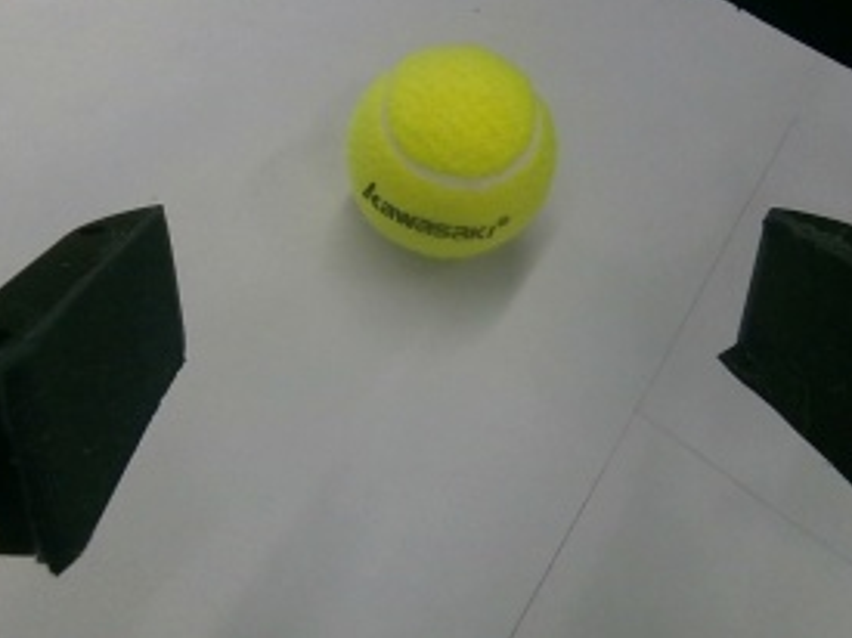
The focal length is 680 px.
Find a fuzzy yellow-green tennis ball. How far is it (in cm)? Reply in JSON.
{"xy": [453, 131], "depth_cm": 18.9}
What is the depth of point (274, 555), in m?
0.180
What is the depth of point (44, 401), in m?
0.068
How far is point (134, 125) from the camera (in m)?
0.244
